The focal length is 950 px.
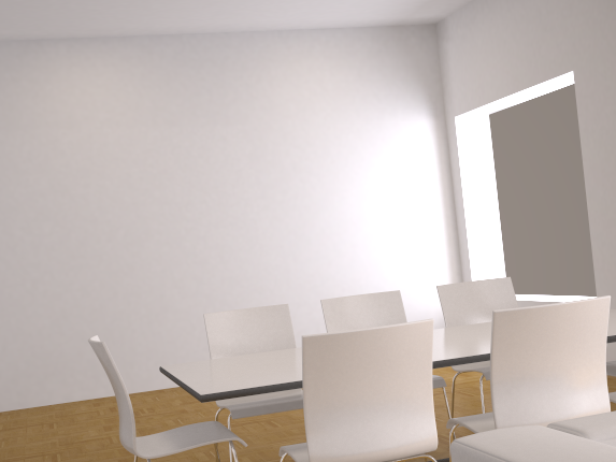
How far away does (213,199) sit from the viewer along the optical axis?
9.60 m

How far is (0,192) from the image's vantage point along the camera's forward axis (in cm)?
904

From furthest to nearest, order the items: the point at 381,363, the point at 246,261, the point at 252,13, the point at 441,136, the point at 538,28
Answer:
the point at 441,136
the point at 246,261
the point at 252,13
the point at 538,28
the point at 381,363

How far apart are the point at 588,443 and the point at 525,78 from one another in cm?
749

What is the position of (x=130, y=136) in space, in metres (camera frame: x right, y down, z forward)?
(-1.75, -0.92, 9.40)

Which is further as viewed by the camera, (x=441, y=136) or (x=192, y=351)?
(x=441, y=136)

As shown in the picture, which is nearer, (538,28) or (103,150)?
(538,28)

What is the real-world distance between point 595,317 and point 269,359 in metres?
1.58

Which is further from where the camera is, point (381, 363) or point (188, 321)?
point (188, 321)

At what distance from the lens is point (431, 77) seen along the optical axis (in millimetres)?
10315

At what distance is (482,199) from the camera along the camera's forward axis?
1016 centimetres

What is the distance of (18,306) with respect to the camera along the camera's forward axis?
29.7ft

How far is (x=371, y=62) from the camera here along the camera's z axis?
33.3 ft

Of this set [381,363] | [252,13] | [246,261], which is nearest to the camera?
[381,363]

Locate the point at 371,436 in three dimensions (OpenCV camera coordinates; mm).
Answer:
(217, 704, 3243)

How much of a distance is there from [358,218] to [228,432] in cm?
618

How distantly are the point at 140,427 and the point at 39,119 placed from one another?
3.46 metres

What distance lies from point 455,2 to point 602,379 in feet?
21.7

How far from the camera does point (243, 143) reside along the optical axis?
9.71 metres

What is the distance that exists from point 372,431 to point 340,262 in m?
6.70

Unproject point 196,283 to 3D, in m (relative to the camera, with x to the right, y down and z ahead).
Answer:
(-1.12, 0.52, 9.51)

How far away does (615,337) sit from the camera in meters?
3.94

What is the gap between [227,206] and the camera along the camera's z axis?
31.6ft
